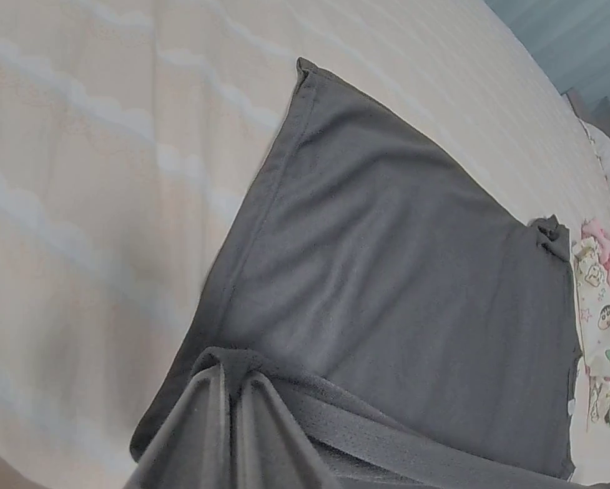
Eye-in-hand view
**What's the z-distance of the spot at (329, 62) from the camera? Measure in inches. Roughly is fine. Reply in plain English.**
11 in or so.

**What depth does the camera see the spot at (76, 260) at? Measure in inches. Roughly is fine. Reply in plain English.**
I'd say 5 in.

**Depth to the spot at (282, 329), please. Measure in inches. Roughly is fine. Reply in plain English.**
The depth is 7 in.

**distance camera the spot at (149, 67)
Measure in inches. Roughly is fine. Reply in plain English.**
The camera is 7 in from the spot at (149, 67).

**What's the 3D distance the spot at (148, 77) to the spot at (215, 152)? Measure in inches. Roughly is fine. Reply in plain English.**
Approximately 3 in.

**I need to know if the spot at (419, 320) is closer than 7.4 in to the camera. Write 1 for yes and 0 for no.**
0

